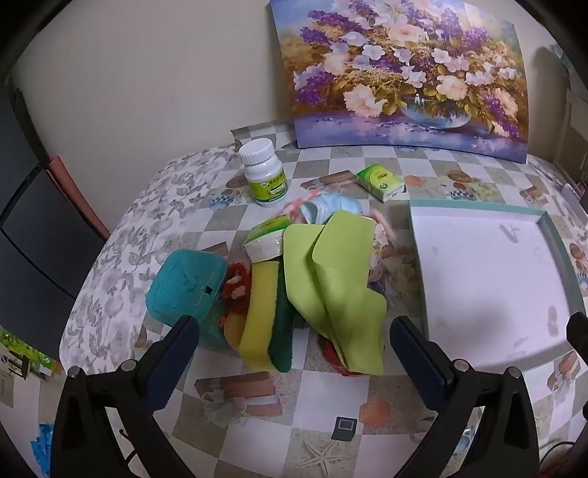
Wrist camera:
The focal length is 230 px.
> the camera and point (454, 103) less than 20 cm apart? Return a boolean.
false
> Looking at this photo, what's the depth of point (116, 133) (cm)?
around 58.7 cm
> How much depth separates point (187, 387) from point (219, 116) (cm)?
around 31.8 cm
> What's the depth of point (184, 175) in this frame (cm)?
around 53.6 cm
